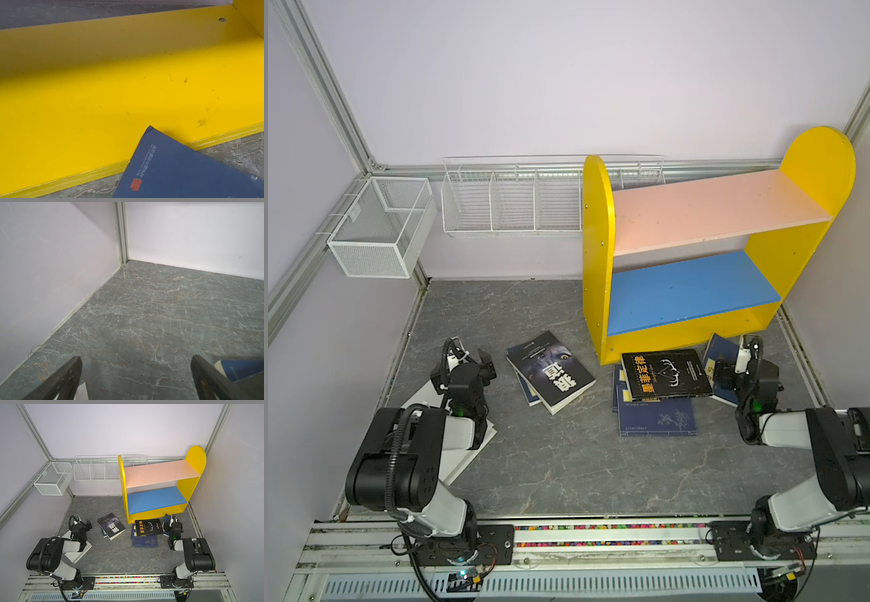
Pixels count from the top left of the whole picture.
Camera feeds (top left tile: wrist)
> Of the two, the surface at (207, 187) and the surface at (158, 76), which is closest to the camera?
surface at (207, 187)
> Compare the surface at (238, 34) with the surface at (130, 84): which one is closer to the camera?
surface at (130, 84)
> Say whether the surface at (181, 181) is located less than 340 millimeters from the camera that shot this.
Yes
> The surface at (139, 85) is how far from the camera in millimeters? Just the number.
259
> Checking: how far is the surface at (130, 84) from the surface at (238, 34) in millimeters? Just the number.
145
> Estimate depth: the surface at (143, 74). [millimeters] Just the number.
270
